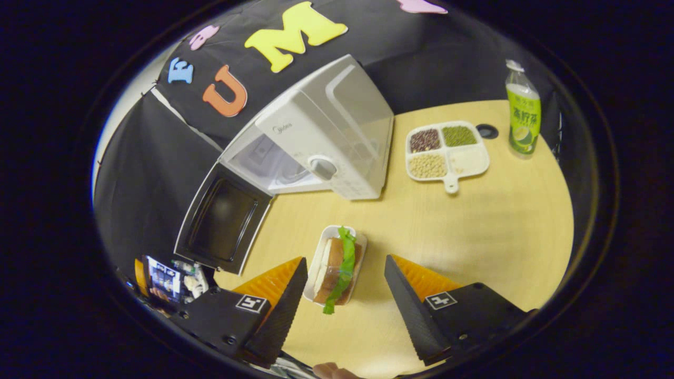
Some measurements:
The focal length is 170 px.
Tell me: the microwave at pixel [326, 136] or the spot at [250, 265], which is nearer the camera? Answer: microwave at pixel [326, 136]
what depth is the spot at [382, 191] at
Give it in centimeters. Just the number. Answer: 32
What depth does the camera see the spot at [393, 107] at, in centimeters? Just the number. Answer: 47
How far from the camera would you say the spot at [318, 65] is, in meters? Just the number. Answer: 0.43
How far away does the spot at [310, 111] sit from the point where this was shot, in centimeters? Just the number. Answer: 17
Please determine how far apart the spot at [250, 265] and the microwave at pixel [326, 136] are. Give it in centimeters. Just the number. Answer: 50
